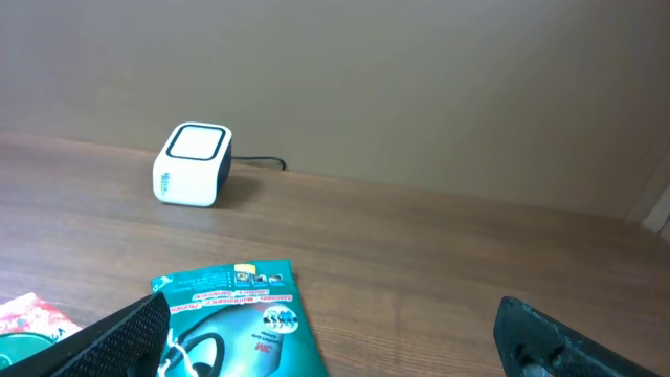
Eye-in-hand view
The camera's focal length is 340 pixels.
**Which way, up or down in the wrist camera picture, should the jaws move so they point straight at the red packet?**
down

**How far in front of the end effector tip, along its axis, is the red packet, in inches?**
4.6

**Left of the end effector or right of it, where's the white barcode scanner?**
left

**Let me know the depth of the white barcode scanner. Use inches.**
18.6

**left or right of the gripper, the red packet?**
left

